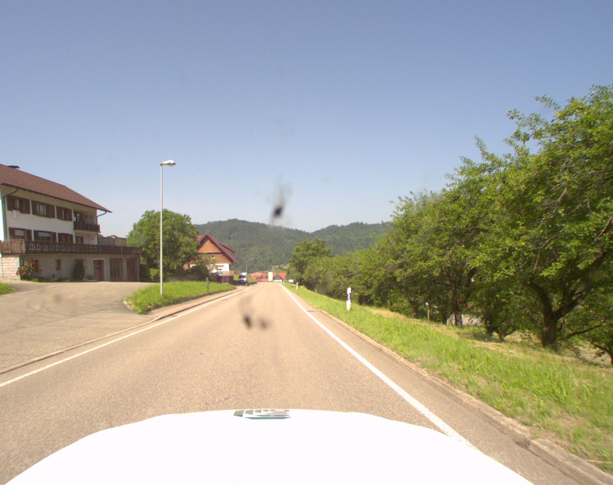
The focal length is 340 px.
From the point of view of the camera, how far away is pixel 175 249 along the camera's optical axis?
54.3 metres

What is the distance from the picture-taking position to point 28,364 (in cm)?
581

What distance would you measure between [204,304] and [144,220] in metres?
36.4

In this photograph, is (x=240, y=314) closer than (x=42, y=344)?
No

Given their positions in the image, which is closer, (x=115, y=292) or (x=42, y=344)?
(x=42, y=344)

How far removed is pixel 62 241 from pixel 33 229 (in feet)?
15.6

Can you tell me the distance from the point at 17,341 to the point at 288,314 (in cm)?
992

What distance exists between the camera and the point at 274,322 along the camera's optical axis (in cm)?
1202

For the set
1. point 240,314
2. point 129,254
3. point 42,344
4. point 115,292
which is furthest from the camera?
point 129,254

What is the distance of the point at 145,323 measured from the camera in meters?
12.1

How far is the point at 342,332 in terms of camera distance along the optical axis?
973cm

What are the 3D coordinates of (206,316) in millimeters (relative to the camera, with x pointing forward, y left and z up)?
(14467, 4457, -3201)

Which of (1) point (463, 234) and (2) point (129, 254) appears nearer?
(1) point (463, 234)

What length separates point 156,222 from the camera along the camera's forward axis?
2035 inches

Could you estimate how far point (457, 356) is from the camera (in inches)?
223

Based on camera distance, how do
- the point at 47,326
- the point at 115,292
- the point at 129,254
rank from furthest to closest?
the point at 129,254 > the point at 115,292 > the point at 47,326

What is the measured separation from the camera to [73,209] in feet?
122

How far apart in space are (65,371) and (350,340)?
20.4ft

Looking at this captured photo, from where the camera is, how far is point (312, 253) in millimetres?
56865

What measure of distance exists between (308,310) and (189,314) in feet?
19.2

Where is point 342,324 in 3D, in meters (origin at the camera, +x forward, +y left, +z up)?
(11.11, -1.08, -2.62)

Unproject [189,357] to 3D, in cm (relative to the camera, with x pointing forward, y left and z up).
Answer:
(641, 234, -225)

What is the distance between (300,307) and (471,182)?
10634 mm
